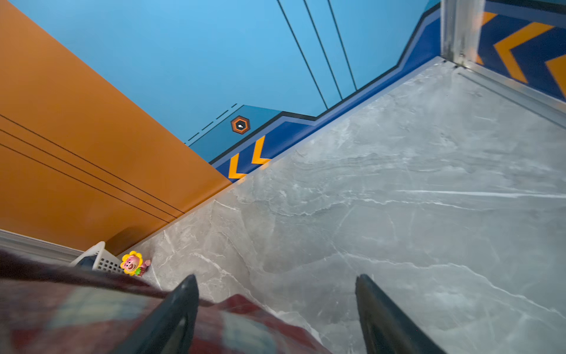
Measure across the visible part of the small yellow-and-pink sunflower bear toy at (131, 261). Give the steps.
Real size ≈ 7.1 cm
Endpoints: (123, 256), (145, 271)
Size in the image = √((145 − 123)² + (271 − 256)²) = 27 px
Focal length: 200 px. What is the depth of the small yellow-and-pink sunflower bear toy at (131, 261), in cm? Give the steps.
Depth = focal length × real size ÷ size in the image = 200 × 7.1 ÷ 27 = 52.6 cm
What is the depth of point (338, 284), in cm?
28.4
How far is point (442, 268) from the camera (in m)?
0.23
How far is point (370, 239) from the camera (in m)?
0.29
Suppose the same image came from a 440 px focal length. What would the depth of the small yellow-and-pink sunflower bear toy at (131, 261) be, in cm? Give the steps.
Depth = focal length × real size ÷ size in the image = 440 × 7.1 ÷ 27 = 115.7 cm
